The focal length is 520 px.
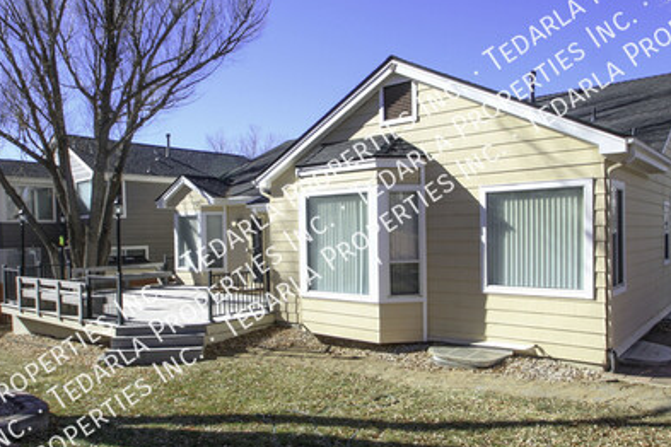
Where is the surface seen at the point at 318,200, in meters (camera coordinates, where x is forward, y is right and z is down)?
(9.30, -0.29, -0.41)

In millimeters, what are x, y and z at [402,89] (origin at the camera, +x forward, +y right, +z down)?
(8983, 1172, -2330)

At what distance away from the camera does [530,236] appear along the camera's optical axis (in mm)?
7553

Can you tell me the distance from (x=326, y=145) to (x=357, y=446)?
20.5 feet

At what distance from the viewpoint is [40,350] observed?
452 inches

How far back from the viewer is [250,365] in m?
8.12

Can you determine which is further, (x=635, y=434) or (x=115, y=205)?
(x=115, y=205)

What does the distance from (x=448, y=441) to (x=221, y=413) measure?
258 centimetres

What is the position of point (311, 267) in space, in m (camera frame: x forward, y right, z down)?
(9.51, -0.42, 0.79)

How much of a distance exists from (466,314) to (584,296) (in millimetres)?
1847

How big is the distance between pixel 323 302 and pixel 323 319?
1.01 ft

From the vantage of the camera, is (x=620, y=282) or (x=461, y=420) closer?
(x=461, y=420)

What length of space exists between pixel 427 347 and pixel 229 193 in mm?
8520

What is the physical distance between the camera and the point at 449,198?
27.3 feet

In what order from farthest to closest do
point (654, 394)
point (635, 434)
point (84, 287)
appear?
point (84, 287), point (654, 394), point (635, 434)

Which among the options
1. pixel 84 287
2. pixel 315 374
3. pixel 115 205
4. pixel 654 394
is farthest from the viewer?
pixel 115 205

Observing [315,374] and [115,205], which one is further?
[115,205]

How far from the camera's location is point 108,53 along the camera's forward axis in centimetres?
1425

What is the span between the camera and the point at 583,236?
23.0ft

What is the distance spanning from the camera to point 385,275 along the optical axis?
8.41 meters

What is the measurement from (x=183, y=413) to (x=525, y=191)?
5488 mm

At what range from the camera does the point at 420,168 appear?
8.53 metres

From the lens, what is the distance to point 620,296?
755cm
